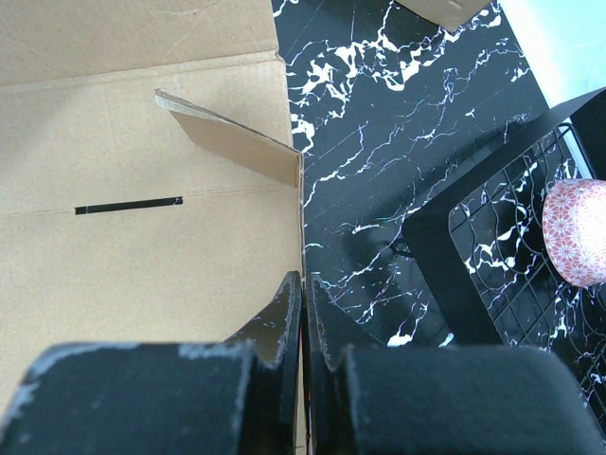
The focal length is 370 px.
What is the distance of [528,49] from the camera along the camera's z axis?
43.5 cm

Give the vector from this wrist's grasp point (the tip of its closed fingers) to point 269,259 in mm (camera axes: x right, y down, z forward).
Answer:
(-18, -5, 47)

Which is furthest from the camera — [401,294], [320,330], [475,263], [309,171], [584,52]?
[584,52]

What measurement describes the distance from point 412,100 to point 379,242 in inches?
5.59

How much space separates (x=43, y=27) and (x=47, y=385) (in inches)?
7.93

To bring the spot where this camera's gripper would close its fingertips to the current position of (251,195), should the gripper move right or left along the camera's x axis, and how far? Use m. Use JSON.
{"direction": "left", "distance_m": 0.028}

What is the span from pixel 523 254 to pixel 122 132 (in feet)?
1.285

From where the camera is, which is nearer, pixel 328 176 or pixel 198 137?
pixel 198 137

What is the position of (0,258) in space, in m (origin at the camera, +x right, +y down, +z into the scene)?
(-0.165, 0.014, 0.197)

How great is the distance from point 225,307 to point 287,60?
0.672 feet

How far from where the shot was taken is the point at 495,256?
375mm

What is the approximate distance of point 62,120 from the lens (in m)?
0.195

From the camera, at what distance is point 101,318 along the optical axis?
19.4 centimetres

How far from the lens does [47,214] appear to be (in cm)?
19.8

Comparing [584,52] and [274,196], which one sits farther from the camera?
[584,52]

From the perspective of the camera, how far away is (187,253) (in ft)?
0.638

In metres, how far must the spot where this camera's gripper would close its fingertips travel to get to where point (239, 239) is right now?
0.060

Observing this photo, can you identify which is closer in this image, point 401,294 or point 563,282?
point 401,294

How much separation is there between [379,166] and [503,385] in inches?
11.93

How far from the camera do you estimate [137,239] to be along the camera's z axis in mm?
195

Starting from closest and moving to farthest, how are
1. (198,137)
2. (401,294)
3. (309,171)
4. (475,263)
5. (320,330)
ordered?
1. (320,330)
2. (198,137)
3. (309,171)
4. (401,294)
5. (475,263)

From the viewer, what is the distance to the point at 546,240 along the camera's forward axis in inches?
14.53

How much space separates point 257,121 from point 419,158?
0.193 metres

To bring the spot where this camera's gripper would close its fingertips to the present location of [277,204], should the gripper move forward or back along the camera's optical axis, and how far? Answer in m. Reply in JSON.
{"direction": "forward", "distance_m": 0.049}

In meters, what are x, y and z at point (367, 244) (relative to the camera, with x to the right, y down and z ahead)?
(0.051, 0.010, 0.309)

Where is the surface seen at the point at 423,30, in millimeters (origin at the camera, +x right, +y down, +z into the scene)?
(116, -199, 364)

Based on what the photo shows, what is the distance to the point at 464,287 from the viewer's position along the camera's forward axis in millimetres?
269
